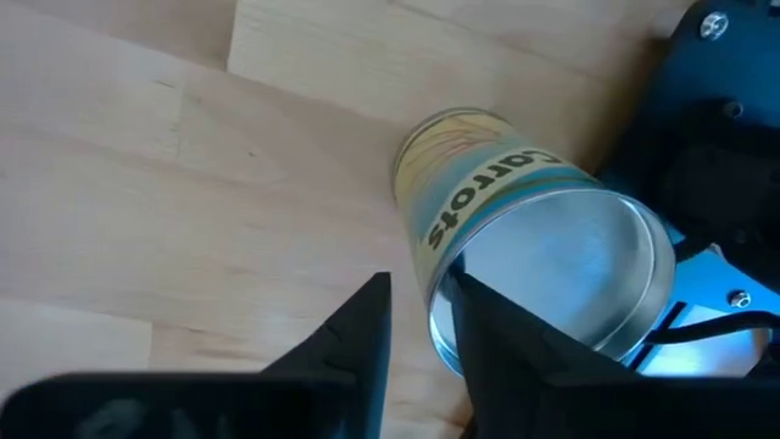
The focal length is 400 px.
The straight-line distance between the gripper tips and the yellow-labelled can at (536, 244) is 0.036 meters.
